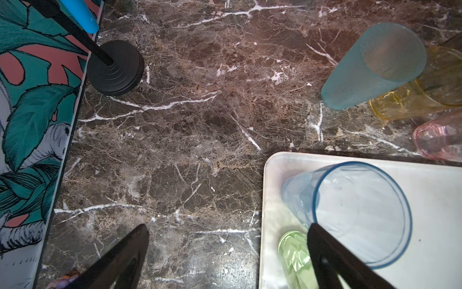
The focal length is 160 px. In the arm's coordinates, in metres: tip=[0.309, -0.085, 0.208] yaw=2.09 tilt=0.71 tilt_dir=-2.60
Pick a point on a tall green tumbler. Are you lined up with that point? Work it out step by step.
Tall green tumbler: pixel (385, 59)
Spot straight below the gripper: (229, 199)
Offset right in the picture ≈ 0.193 m
Offset up in the picture ≈ 0.163 m
Picture right, in the arm's axes = (cos(yaw), sin(yaw)) = (cos(2.09), sin(2.09)) = (-0.496, 0.868)
Picture up, in the arm's axes = (-sin(yaw), cos(yaw)) = (-0.868, -0.496)
Move = offset right × picture right + offset up × picture up = 0.193 × (-0.496, 0.868) + 0.163 × (-0.868, -0.496) = (-0.237, 0.087) m
Target = tip + move = (0.309, -0.085) + (-0.237, 0.087) = (0.072, 0.002) m
Distance to move = √((-0.237)² + 0.087²) = 0.252 m
Lined up (within 0.02 m)? 0.252 ≥ 0.02, so no
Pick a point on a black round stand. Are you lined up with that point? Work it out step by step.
Black round stand: pixel (114, 79)
Spot straight below the gripper: (229, 199)
Offset right in the picture ≈ -0.224 m
Offset up in the picture ≈ 0.210 m
Picture right, in the arm's axes = (cos(yaw), sin(yaw)) = (cos(2.09), sin(2.09)) = (-0.496, 0.868)
Picture up, in the arm's axes = (-sin(yaw), cos(yaw)) = (-0.868, -0.496)
Move = offset right × picture right + offset up × picture up = -0.224 × (-0.496, 0.868) + 0.210 × (-0.868, -0.496) = (-0.071, -0.299) m
Target = tip + move = (0.309, -0.085) + (-0.071, -0.299) = (0.238, -0.384) m
Distance to move = √((-0.071)² + (-0.299)²) = 0.307 m
Lined up (within 0.02 m)? 0.307 ≥ 0.02, so no
